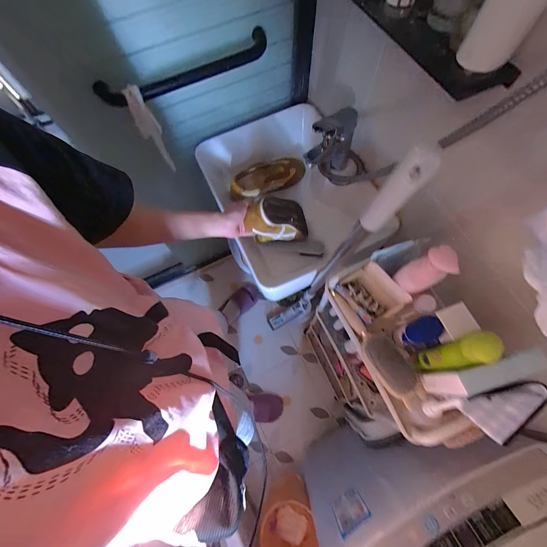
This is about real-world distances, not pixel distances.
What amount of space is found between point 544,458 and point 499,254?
0.332 metres

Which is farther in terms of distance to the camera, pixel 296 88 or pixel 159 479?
pixel 296 88

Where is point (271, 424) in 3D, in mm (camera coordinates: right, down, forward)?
(-7, 625, 1133)

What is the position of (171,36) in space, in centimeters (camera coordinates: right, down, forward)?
(-16.0, -37.3, 42.9)

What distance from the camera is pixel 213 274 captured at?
3.993ft

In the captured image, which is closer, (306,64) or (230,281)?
(306,64)

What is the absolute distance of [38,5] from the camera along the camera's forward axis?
1.224 feet

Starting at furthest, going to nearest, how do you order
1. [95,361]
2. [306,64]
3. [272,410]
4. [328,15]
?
[272,410] > [306,64] > [328,15] > [95,361]

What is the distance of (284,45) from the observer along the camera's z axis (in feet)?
1.648

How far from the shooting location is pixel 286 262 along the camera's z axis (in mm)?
653

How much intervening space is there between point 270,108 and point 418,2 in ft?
1.299

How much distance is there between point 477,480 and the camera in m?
0.440

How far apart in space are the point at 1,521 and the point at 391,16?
1.692ft

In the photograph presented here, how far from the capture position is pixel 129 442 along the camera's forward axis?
0.768 feet

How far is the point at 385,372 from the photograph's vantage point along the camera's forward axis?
476 millimetres

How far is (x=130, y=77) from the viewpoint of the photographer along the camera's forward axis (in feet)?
1.485

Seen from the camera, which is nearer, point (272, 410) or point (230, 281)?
point (272, 410)

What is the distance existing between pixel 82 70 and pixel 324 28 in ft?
1.279

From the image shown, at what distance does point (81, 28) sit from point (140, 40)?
0.078 meters

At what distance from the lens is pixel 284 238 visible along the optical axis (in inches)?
24.66

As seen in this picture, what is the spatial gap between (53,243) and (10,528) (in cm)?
18.5

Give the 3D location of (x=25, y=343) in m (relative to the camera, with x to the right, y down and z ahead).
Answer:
(-0.181, 0.052, 0.200)

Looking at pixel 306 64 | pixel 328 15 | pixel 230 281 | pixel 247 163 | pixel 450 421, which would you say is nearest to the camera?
pixel 328 15
